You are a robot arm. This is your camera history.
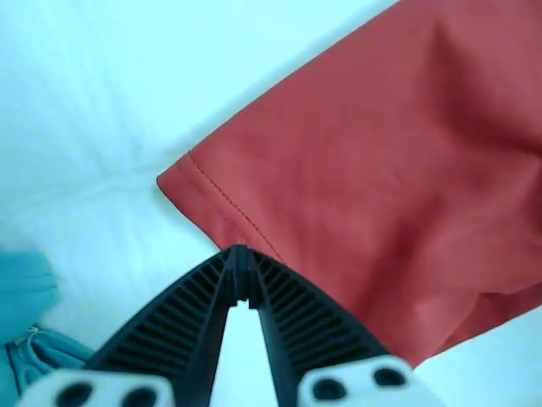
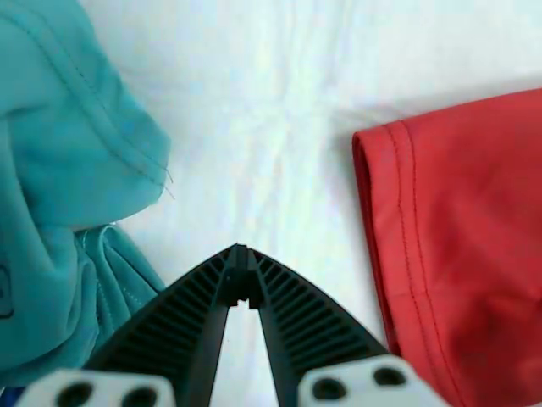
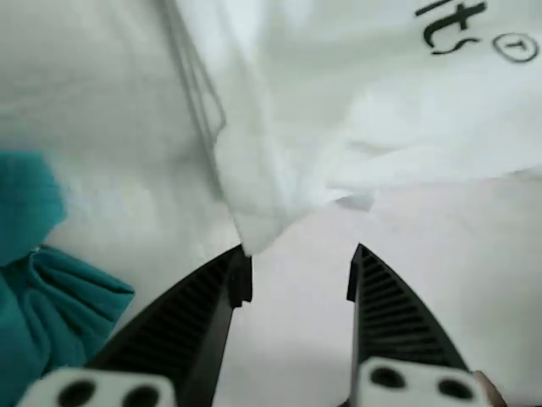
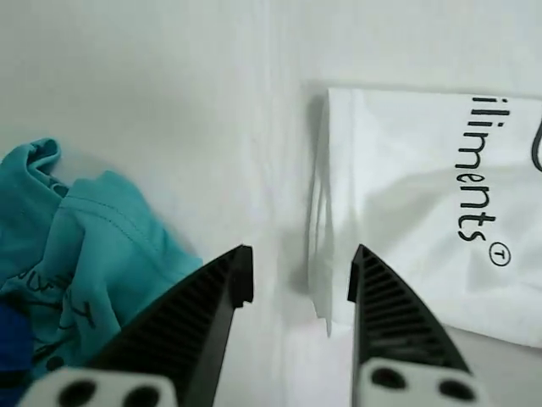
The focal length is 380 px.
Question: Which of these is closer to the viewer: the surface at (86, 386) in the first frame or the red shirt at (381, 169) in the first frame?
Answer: the surface at (86, 386) in the first frame

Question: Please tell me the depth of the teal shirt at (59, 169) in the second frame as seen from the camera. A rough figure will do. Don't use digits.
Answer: thirteen centimetres

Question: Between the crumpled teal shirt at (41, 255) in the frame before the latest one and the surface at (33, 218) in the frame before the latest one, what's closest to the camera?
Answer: the surface at (33, 218) in the frame before the latest one

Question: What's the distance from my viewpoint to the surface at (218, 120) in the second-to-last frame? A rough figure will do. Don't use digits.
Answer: fourteen centimetres

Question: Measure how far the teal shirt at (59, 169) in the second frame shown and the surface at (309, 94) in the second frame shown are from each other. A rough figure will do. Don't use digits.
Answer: ten centimetres

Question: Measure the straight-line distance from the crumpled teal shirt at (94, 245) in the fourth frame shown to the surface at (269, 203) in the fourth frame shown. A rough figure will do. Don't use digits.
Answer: nine centimetres

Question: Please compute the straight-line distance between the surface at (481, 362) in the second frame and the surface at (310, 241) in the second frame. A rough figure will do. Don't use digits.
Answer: ten centimetres

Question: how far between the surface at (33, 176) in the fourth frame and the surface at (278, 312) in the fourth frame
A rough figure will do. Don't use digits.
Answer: sixteen centimetres

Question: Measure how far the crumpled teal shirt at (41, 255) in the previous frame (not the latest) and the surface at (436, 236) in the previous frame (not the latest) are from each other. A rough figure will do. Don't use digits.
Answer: seventeen centimetres

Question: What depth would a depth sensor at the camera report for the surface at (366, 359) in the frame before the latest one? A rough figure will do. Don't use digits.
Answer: eight centimetres

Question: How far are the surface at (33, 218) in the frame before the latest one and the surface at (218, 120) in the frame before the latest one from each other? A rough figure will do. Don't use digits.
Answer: seven centimetres

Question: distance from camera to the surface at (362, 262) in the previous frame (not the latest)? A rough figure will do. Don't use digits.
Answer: twelve centimetres

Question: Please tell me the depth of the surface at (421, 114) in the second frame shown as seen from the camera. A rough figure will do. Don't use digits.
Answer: sixteen centimetres

